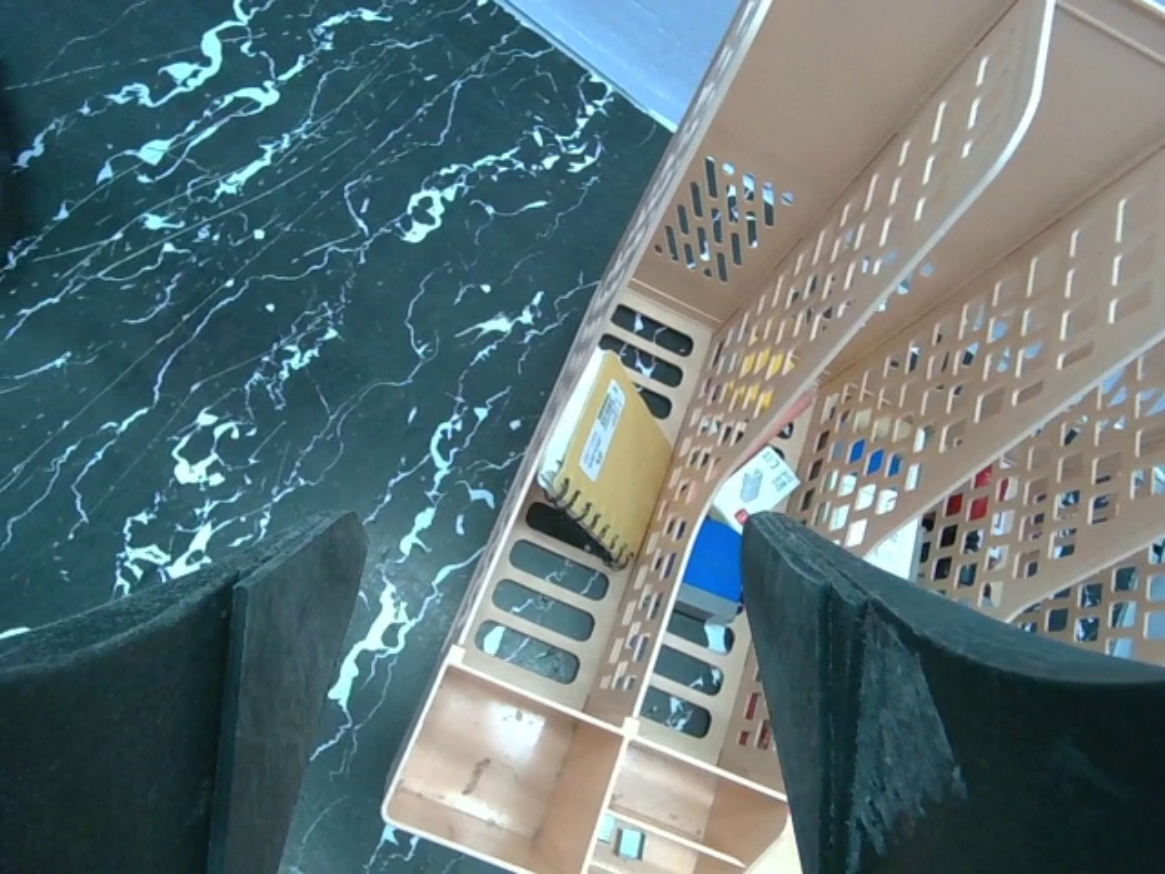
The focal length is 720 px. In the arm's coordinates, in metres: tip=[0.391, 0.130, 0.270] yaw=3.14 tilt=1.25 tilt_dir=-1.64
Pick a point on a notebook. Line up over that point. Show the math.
Notebook: pixel (608, 450)
Where the gripper would land: (472, 619)
Error right in the picture ~ 0.066 m
Error up in the picture ~ 0.087 m
Picture right, in the arm's axes = (cos(yaw), sin(yaw)) = (cos(3.14), sin(3.14)) = (-1.000, 0.002)
Picture up, in the arm's axes = (-sin(yaw), cos(yaw)) = (-0.002, -1.000)
Move = error right * picture right + error up * picture up = 0.066 * (-1.000, 0.002) + 0.087 * (-0.002, -1.000) = (-0.066, -0.087) m
Goal = tip + move = (0.391, 0.130) + (-0.066, -0.087) = (0.325, 0.043) m
Distance to move = sqrt((-0.066)**2 + (-0.087)**2) = 0.109 m
Lined up before moving (within 0.02 m)? 0.109 >= 0.02, so no
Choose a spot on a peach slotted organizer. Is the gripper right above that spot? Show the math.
Peach slotted organizer: pixel (900, 237)
Where the gripper would land: (472, 619)
Error right in the picture ~ 0.129 m
Error up in the picture ~ 0.115 m
Picture right, in the arm's axes = (cos(yaw), sin(yaw)) = (cos(3.14), sin(3.14)) = (-1.000, 0.002)
Picture up, in the arm's axes = (-sin(yaw), cos(yaw)) = (-0.002, -1.000)
Move = error right * picture right + error up * picture up = 0.129 * (-1.000, 0.002) + 0.115 * (-0.002, -1.000) = (-0.129, -0.115) m
Goal = tip + move = (0.391, 0.130) + (-0.129, -0.115) = (0.262, 0.015) m
Distance to move = sqrt((-0.129)**2 + (-0.115)**2) = 0.173 m
Lined up (within 0.02 m)? 0.173 >= 0.02, so no
